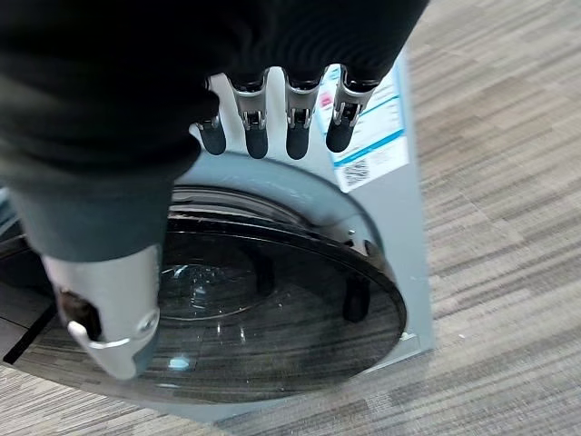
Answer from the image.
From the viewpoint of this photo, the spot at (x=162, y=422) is 74 centimeters away.
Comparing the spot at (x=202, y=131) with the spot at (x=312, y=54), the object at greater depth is the spot at (x=202, y=131).
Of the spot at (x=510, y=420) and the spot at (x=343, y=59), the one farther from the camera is the spot at (x=510, y=420).
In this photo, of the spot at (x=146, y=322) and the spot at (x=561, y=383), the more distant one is the spot at (x=561, y=383).
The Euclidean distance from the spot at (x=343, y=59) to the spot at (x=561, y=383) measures 68 centimeters.
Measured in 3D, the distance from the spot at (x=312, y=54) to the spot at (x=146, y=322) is 8 centimeters.
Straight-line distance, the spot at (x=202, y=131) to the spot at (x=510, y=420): 65 centimeters.
